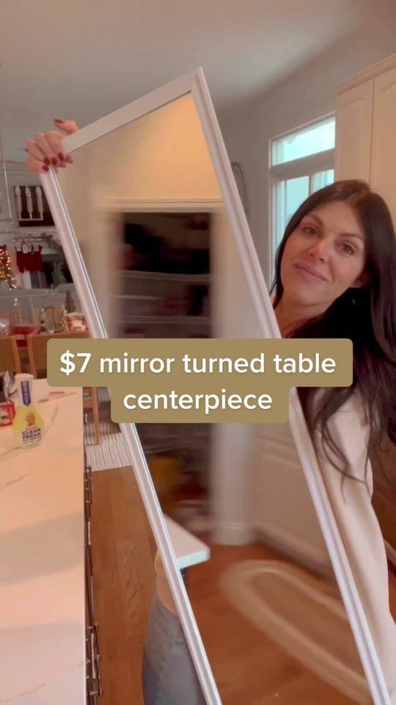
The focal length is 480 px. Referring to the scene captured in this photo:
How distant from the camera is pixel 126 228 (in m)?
0.48

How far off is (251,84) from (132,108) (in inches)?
81.4

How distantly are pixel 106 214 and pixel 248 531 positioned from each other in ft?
1.22

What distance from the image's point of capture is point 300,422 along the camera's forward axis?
46 centimetres

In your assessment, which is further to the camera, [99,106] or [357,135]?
[99,106]

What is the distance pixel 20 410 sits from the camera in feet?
3.96

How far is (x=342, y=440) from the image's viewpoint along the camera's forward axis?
453 mm

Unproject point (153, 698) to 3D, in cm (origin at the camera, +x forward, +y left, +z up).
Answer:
(67, 6, -48)

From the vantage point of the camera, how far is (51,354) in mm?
414

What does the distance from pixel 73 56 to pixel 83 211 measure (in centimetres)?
222

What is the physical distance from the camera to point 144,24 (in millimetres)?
1900

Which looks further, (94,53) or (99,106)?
(99,106)

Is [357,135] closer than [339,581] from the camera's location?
No

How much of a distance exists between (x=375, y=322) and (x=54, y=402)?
4.14 ft

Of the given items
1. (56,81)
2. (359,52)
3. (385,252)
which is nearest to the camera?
(385,252)

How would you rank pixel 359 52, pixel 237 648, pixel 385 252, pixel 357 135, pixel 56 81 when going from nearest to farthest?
pixel 385 252, pixel 237 648, pixel 357 135, pixel 359 52, pixel 56 81

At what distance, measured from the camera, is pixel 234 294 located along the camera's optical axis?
0.45m

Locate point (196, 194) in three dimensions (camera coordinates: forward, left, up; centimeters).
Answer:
(44, 0, 15)

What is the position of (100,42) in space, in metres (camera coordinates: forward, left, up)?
(2.07, 0.42, 1.35)

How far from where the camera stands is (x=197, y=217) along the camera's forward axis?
445mm

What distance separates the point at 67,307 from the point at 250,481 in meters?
3.17

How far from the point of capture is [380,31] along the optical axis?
1.79m

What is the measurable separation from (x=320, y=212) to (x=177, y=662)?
56 cm
